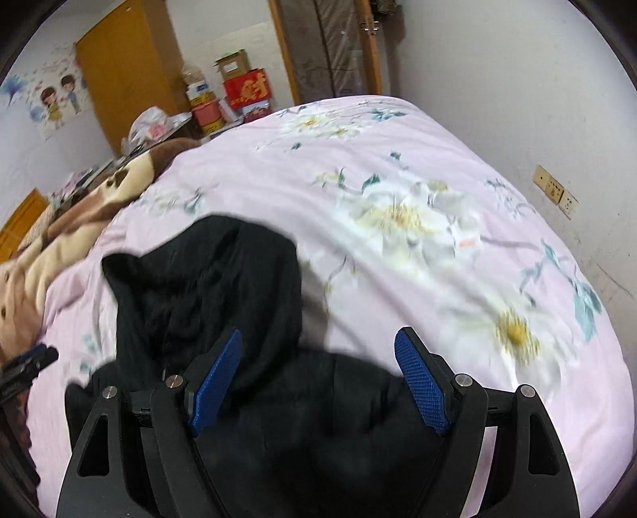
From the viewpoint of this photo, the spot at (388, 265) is 10.4 inches away.
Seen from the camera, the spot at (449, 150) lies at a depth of 14.4 inches.
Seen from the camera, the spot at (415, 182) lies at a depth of 12.8 inches.
